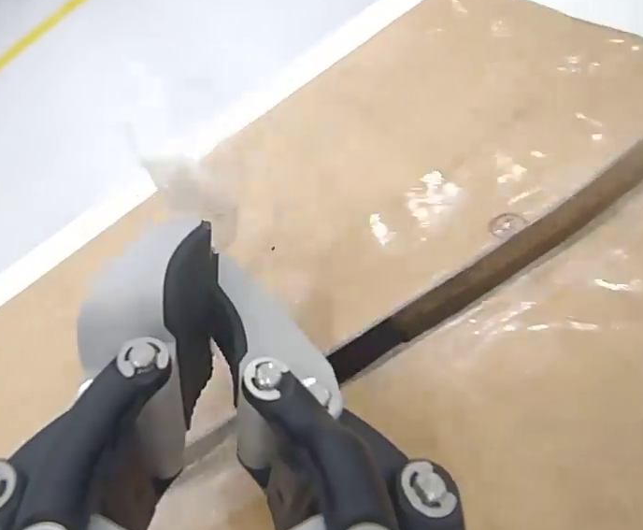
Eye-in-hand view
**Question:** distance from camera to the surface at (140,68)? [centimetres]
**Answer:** Approximately 142 cm.

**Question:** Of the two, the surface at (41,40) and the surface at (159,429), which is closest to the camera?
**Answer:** The surface at (159,429).

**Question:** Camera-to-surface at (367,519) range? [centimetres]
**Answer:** Approximately 7 cm.

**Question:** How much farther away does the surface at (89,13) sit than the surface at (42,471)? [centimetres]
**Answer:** Approximately 155 cm.

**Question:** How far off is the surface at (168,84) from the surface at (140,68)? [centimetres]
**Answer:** Approximately 17 cm.

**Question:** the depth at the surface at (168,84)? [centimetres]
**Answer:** Approximately 136 cm.

